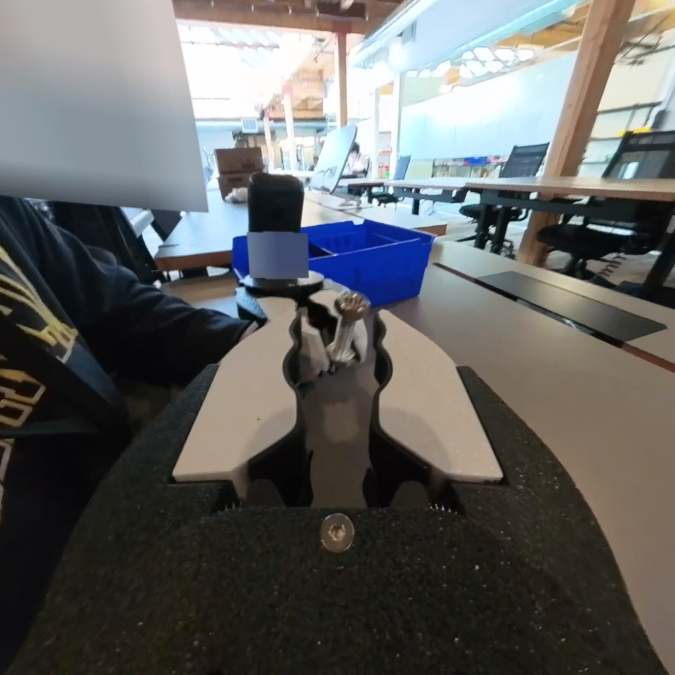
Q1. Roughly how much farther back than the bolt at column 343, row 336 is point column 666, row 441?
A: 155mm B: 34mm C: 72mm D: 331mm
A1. C

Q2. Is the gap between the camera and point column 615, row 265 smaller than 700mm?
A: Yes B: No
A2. B

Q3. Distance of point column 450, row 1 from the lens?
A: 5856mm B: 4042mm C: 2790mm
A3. B

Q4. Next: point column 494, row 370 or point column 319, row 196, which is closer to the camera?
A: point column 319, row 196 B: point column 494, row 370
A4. B

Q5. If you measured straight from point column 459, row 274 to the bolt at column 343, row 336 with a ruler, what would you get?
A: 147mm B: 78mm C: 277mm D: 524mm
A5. D

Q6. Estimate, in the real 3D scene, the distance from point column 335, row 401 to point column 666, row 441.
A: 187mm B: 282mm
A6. B

